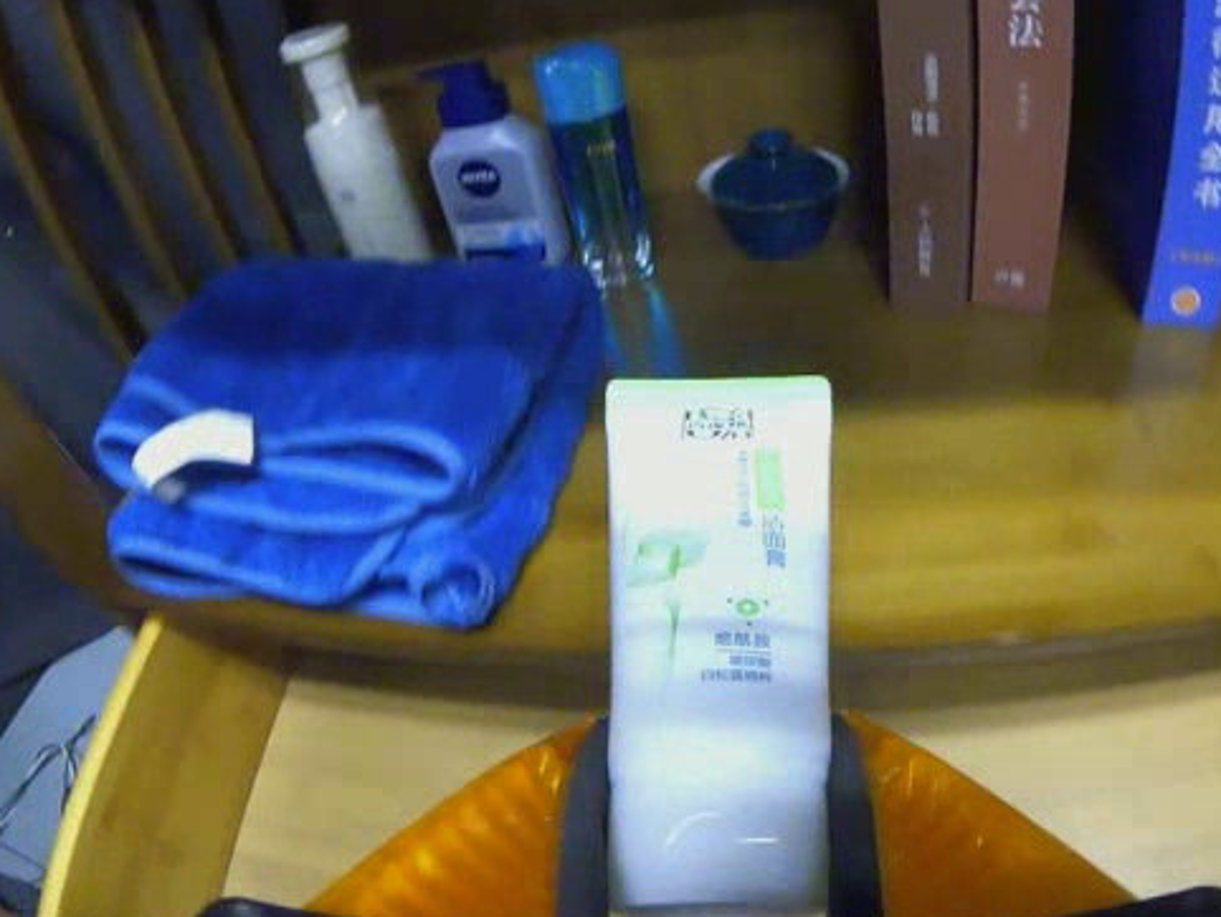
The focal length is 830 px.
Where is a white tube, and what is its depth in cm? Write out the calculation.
Pixel: (713, 442)
Endpoints: (614, 649), (827, 649)
Size in pixels = 827 - 614 = 213 px
Actual size ≈ 3.6 cm
Distance from the camera = focal length * actual size / size in pixels = 830 * 3.6 / 213 = 14.0 cm
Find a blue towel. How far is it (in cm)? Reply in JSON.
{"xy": [409, 371], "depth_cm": 27.5}
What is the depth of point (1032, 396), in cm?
31.8
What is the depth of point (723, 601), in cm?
13.5
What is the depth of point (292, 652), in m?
0.374
